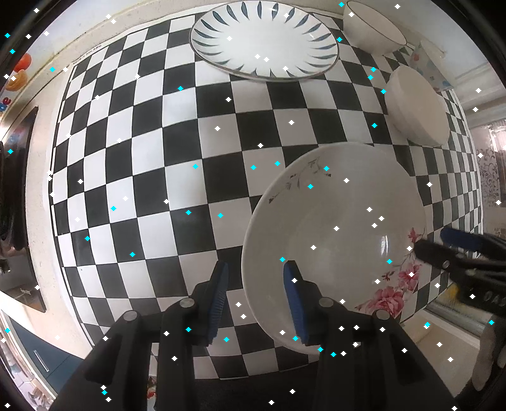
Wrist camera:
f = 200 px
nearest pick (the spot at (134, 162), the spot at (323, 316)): the spot at (323, 316)
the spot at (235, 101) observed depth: 184 mm
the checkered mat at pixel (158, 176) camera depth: 180 mm
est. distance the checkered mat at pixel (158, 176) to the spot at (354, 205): 215 mm
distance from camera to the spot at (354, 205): 197 mm
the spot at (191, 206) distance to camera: 184 mm
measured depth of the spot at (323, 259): 199 mm
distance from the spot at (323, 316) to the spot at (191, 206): 155 mm
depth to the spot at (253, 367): 197 mm
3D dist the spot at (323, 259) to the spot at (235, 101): 198 mm
